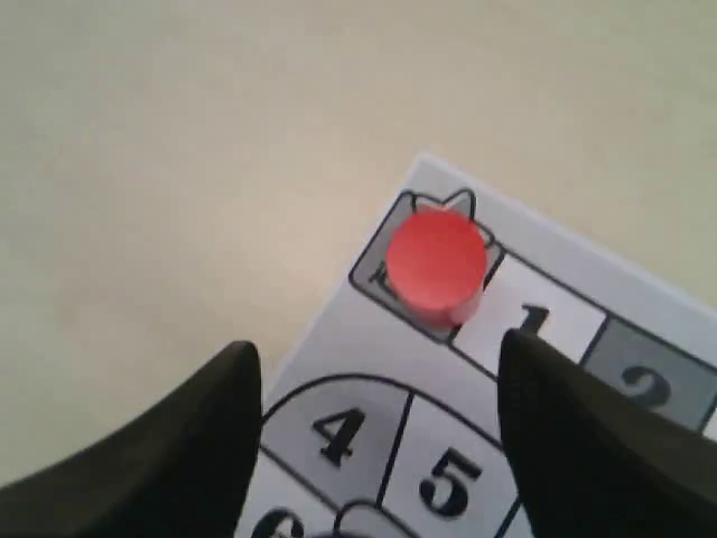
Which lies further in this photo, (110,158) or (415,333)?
(110,158)

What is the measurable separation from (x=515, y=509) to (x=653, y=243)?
0.118 m

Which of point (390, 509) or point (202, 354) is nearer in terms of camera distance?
point (390, 509)

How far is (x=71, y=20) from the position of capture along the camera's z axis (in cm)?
30.6

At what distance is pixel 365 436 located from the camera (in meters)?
0.227

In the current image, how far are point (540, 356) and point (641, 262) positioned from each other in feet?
0.487

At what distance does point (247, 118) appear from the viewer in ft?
0.893

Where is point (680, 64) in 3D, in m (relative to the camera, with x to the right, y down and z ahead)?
(0.140, -0.079, 0.241)

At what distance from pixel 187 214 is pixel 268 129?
0.185 feet

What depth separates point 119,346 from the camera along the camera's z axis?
0.254 m

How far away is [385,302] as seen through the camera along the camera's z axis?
238mm

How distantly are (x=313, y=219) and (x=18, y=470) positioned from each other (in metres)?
0.172

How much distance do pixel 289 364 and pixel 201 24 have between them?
0.598 ft

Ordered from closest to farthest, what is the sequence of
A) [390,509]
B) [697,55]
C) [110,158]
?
[390,509], [697,55], [110,158]

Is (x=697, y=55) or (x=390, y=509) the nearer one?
(x=390, y=509)

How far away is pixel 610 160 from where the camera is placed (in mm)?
237

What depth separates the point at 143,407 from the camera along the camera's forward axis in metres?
0.245

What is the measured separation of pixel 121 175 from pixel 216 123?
0.177 feet

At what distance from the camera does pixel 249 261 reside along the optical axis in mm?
254

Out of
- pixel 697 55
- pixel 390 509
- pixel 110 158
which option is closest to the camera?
pixel 390 509

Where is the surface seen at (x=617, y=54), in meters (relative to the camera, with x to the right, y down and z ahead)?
(0.115, -0.085, 0.247)

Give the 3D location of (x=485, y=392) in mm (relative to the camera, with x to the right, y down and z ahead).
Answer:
(51, 59, 223)

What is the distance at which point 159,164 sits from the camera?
0.900 ft
